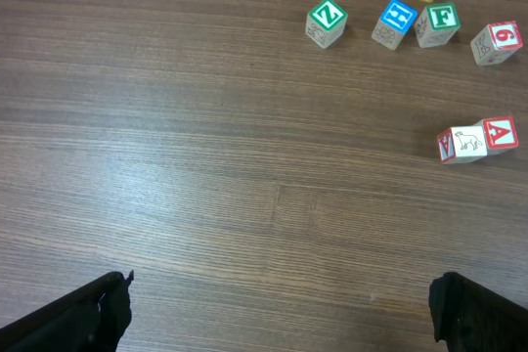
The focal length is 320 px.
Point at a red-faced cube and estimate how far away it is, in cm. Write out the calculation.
Pixel: (499, 127)
Edge pixels: (493, 118), (504, 150)
Span in pixels = √((504 − 493)² + (150 − 118)²) = 34 px
Physical span ≈ 3.2 cm
Depth = focal length × physical span ÷ span in pixels = 320 × 3.2 ÷ 34 = 30.1 cm
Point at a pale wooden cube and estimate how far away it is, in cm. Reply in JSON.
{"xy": [462, 148], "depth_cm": 28.9}
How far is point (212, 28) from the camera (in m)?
0.348
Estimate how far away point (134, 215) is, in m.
0.307
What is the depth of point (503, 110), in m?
0.328
